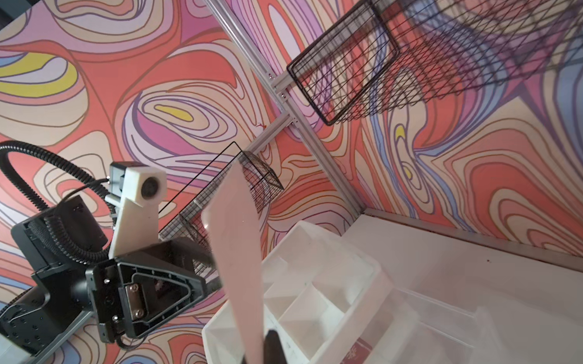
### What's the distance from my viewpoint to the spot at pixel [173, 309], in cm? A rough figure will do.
Maybe 21cm.

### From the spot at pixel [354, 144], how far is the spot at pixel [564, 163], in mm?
Looks like 401mm.

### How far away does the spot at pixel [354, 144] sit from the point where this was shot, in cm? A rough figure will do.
Somewhere near 73cm.

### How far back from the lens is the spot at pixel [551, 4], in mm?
Approximately 299mm.

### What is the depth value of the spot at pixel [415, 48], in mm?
Looks like 413mm.

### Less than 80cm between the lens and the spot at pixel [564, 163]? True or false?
true

